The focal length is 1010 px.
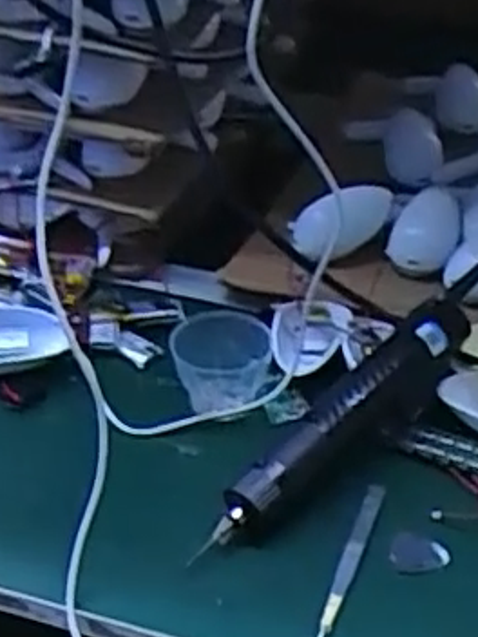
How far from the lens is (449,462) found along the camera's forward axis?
0.604 meters

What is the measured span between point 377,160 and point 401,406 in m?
0.410

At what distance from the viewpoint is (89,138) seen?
0.742 metres

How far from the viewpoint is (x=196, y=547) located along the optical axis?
0.544 meters

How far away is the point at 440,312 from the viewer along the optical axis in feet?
2.118

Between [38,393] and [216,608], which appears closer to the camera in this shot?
[216,608]

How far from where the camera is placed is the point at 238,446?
62.0 centimetres

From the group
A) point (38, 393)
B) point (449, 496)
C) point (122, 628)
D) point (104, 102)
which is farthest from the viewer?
point (104, 102)

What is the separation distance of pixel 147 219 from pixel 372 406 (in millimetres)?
245

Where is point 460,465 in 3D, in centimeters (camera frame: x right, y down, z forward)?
(13.4, 8.9, 60.2)

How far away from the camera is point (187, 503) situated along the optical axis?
1.883 ft

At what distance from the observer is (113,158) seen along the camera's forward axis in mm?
752

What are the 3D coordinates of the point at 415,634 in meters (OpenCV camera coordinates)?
(0.091, 0.163, 0.503)

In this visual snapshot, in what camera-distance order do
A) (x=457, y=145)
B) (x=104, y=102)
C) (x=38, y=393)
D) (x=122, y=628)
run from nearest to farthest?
1. (x=122, y=628)
2. (x=38, y=393)
3. (x=104, y=102)
4. (x=457, y=145)

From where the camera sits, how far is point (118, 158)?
29.47 inches

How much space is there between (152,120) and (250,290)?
135mm

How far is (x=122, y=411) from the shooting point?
2.097 feet

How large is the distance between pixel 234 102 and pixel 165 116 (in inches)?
6.30

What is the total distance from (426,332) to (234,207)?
20.4 centimetres

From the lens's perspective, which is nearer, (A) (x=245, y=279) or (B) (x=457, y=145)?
(A) (x=245, y=279)

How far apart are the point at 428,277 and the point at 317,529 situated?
10.11 inches

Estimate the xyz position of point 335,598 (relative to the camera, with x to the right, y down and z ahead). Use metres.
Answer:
(0.051, 0.148, 0.520)

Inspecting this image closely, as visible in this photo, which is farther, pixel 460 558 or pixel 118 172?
pixel 118 172
